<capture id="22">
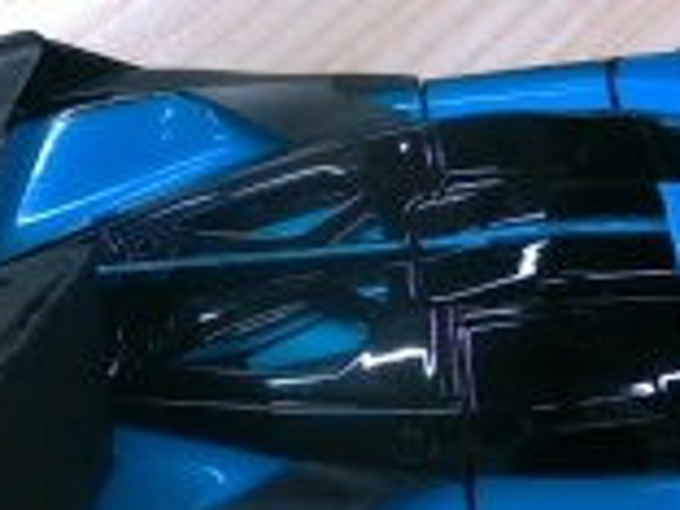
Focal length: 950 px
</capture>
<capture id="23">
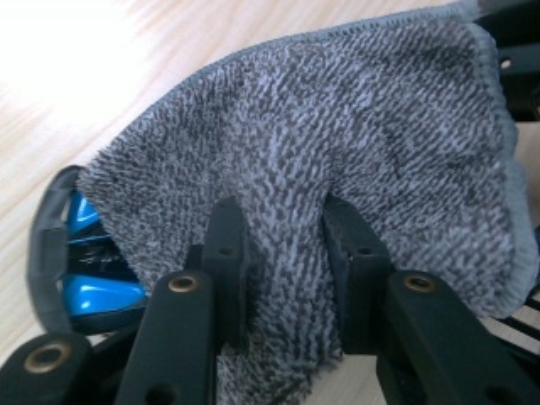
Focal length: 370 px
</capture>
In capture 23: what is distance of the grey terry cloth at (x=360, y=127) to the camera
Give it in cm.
Approx. 9.8 centimeters

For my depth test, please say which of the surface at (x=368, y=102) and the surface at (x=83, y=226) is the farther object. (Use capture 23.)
The surface at (x=83, y=226)

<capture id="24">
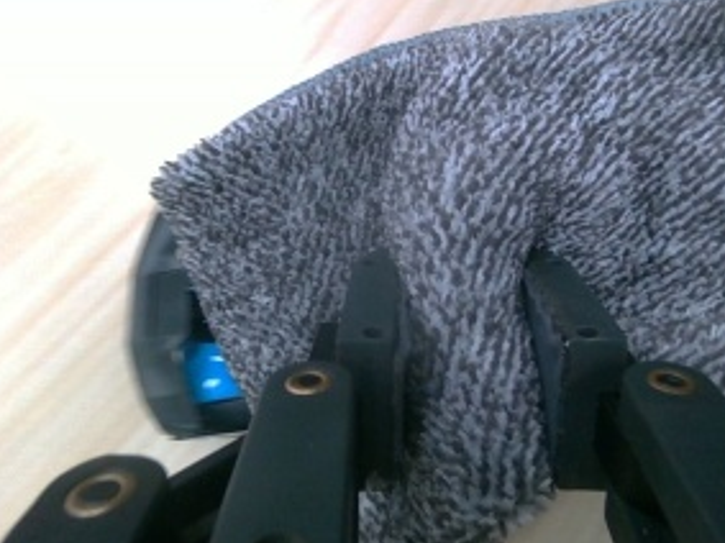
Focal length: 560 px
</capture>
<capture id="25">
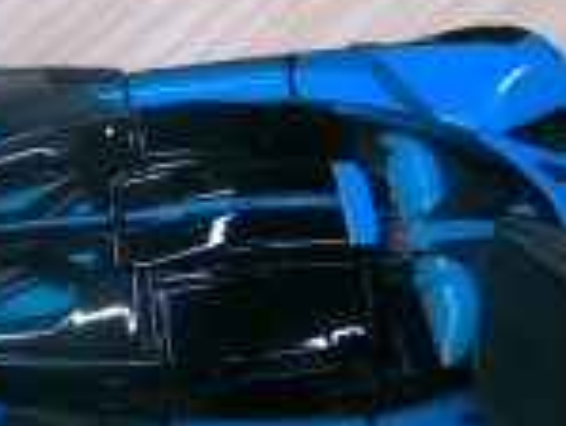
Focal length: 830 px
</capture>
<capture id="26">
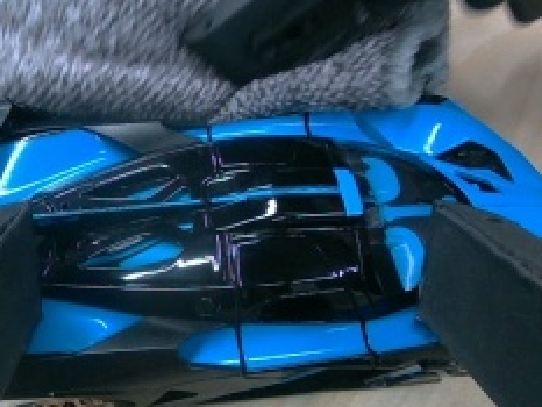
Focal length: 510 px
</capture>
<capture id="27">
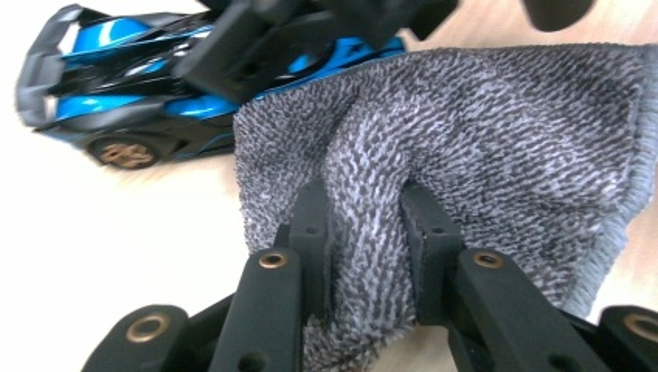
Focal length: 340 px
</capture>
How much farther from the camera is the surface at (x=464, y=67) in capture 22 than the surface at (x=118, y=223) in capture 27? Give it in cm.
2.3 centimeters

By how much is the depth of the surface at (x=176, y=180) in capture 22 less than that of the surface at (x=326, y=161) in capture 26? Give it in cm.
2.3 centimeters

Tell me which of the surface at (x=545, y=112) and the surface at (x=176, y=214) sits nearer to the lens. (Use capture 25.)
The surface at (x=176, y=214)

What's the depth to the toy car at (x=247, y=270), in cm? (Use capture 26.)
Approx. 10.4 centimeters

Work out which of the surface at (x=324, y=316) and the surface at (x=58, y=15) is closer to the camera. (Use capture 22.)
The surface at (x=324, y=316)

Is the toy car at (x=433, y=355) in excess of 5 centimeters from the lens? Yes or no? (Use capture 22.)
Yes

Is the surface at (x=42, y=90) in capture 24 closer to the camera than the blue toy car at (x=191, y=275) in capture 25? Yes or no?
No

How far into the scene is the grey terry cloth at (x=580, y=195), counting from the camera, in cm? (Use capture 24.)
Approx. 9.0 centimeters

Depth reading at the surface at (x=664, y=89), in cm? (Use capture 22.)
Approx. 10.3 centimeters

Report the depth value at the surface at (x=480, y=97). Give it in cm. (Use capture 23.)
Approx. 9.6 centimeters

